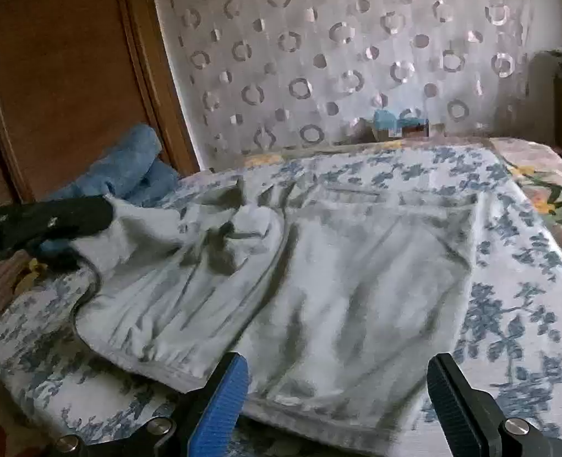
Where in the image do you see a flowered bed, and how far from the camera (in feet)? -> [533, 338], 0.6 ft
Estimate the distance that separates the surface at [339, 6] and the surface at [251, 30]. Answer in feet. -> 1.9 ft
Point to a small box, then give the depth in feet. -> [397, 122], 6.2 ft
how much farther is the surface at [544, 103] compared to the surface at [278, 290]
Answer in feet. -> 4.1 ft
